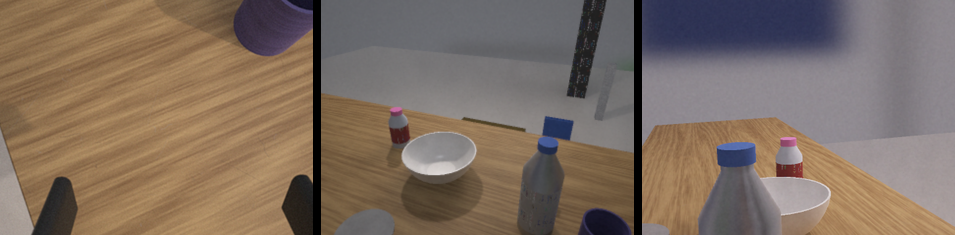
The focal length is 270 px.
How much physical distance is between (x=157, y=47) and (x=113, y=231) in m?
0.178

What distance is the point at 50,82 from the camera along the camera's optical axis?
25.6 cm

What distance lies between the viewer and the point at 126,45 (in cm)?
26.8

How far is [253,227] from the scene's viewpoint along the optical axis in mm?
243

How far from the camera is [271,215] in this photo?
0.246 metres

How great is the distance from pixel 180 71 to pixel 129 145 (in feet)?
0.290

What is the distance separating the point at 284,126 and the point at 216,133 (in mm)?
68

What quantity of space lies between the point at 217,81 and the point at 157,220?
0.144m

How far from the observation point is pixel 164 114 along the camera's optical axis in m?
0.257

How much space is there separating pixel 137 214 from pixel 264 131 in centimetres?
14.3

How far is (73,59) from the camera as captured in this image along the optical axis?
0.859 ft

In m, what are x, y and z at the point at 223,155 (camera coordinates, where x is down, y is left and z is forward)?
(0.036, -0.063, 0.253)

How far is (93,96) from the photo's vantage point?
256 millimetres

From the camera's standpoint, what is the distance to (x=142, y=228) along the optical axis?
23.7 cm

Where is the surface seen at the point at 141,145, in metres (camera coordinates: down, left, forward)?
(0.026, 0.013, 0.250)

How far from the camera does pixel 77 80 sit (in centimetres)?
25.8

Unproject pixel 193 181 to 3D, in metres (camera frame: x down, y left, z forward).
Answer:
(0.059, -0.034, 0.247)

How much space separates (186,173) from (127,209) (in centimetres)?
6.3
